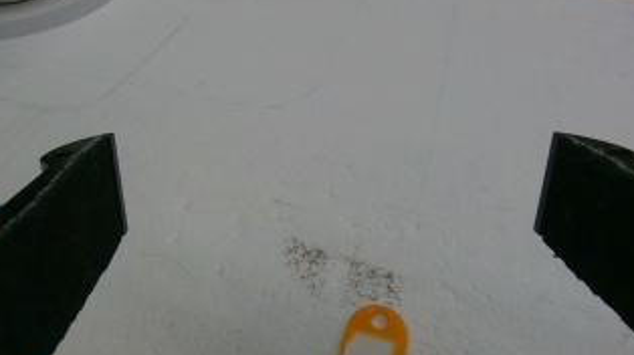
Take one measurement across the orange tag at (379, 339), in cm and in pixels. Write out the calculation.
Actual span ≈ 2.2 cm
Edge pixels: (344, 339), (406, 339)
Span in the image = 406 - 344 = 62 px
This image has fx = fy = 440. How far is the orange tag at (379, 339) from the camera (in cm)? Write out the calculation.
Depth = focal length × actual span / span in the image = 440 × 2.2 / 62 = 15.6 cm
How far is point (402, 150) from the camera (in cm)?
22.7
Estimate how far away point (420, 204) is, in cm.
20.1
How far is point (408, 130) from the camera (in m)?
0.237
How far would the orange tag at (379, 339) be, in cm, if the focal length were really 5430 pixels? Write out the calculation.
Depth = focal length × actual span / span in the image = 5430 × 2.2 / 62 = 192.7 cm
